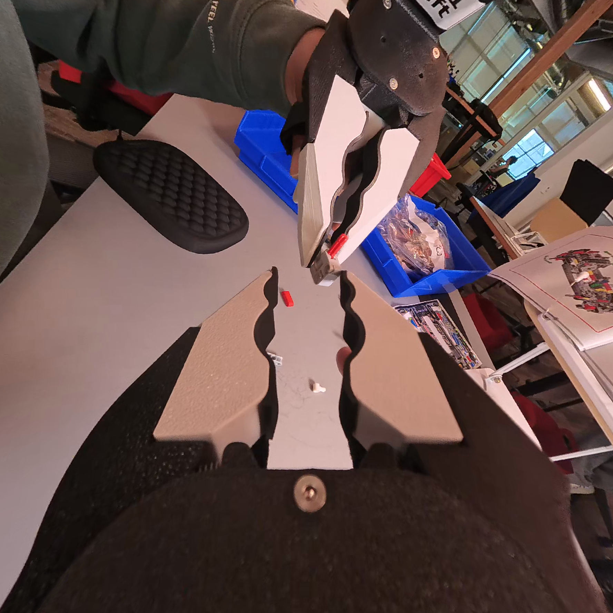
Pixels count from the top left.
What's the distance from my viewpoint to the surface at <510, 108>? Roughly is fine. -> The estimated depth of the surface at <510, 108> from the camera is 473 centimeters.
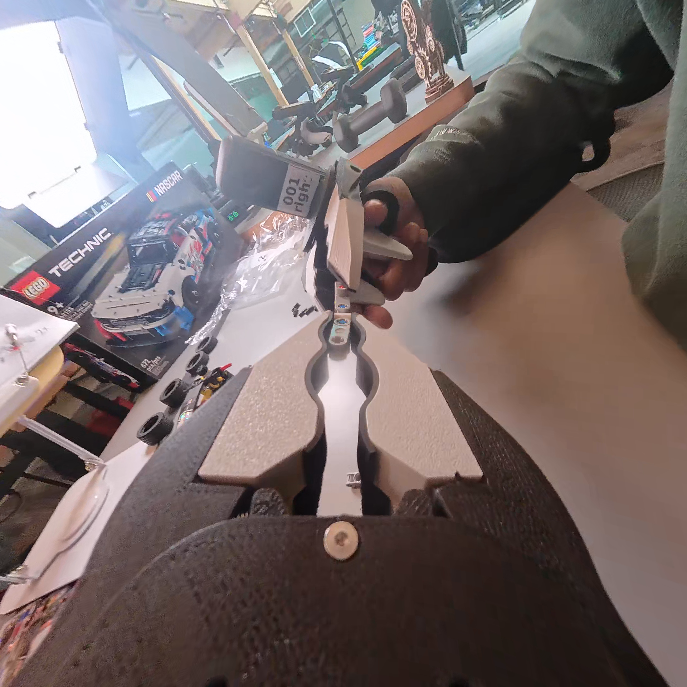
What's the distance from my viewpoint to the surface at <416, 320>? Roughly is fine. -> The estimated depth of the surface at <416, 320> from the camera is 28 centimeters.
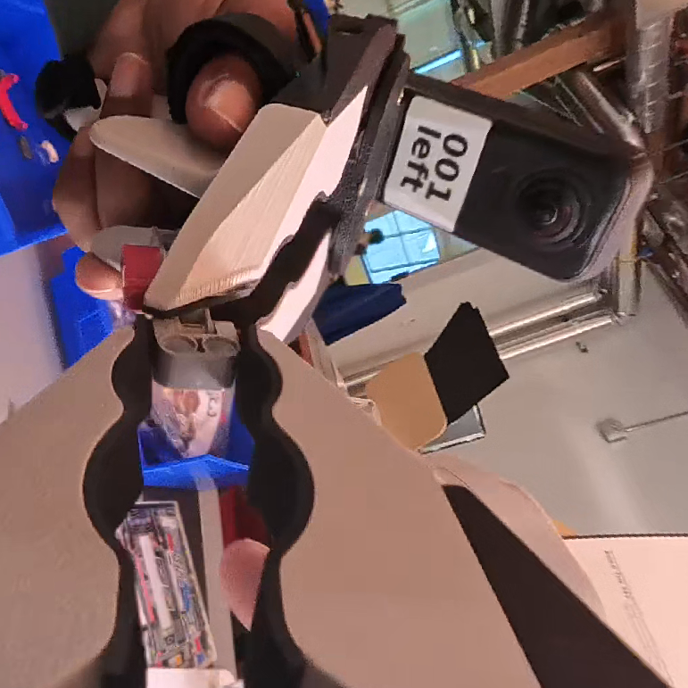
What's the distance from my viewpoint to the surface at <584, 58>? Roughly is fine. -> The estimated depth of the surface at <584, 58> from the camera is 493 centimeters.
